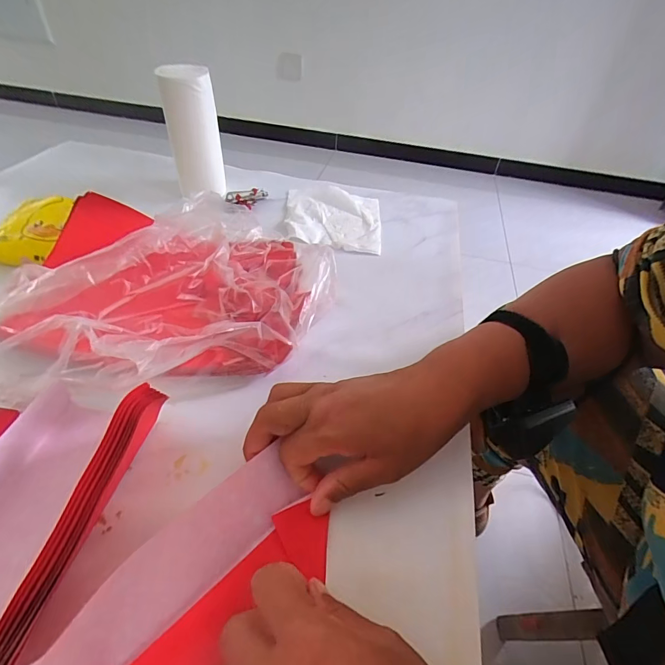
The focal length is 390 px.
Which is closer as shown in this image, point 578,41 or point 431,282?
point 431,282

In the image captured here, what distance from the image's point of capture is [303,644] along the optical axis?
16.5 cm

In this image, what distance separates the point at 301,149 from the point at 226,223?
1.043 meters

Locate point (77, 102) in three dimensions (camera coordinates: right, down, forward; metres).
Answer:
(-0.807, -0.729, 1.226)

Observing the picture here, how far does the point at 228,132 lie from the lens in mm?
1290

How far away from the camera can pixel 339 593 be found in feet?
0.812

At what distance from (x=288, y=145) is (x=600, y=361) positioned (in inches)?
49.03

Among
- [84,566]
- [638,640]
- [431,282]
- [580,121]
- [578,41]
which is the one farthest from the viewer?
[580,121]

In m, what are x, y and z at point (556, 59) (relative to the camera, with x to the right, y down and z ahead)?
(0.590, -0.718, 1.021)

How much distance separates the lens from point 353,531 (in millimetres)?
268

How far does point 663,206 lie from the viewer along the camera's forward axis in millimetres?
1322

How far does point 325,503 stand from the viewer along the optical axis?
0.259m

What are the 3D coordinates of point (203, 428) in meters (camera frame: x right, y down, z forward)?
(-0.102, 0.076, 0.307)

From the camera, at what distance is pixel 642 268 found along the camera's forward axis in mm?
291

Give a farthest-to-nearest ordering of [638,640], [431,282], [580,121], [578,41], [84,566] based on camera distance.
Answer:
[580,121] → [578,41] → [431,282] → [638,640] → [84,566]

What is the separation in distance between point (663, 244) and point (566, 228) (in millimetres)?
1199

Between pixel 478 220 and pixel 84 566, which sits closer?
pixel 84 566

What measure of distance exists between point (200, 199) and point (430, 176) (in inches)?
43.35

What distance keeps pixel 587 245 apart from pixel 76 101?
1.729 m

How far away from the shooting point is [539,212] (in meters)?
1.311

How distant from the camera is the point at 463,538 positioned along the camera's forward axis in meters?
0.261

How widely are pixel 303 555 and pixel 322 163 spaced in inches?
52.83

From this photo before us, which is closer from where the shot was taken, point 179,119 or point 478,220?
point 179,119
